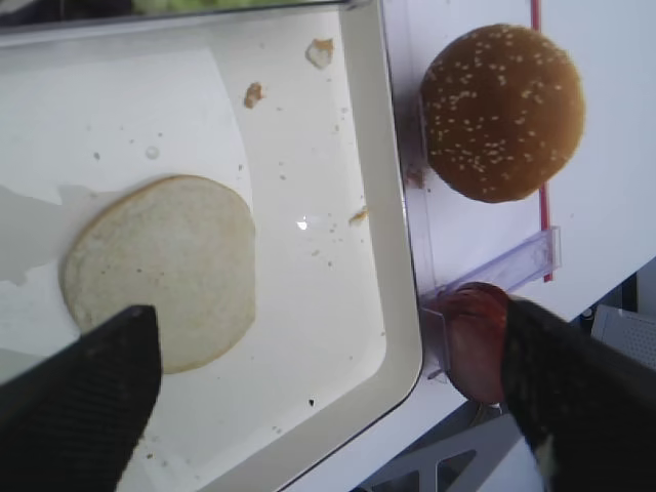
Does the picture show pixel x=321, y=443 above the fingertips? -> no
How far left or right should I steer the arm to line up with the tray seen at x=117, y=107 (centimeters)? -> 8.9 centimetres left
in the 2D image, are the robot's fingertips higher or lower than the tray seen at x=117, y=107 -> lower
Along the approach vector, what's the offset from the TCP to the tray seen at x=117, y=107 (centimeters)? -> 11.4 centimetres
